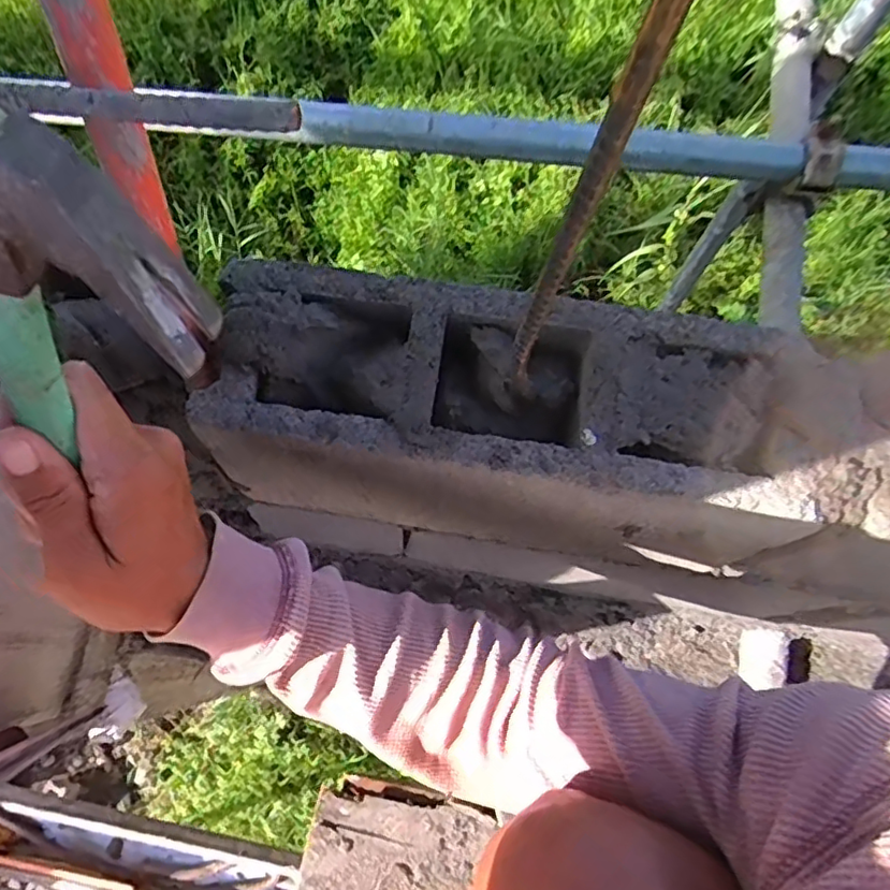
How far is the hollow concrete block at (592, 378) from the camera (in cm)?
48.4
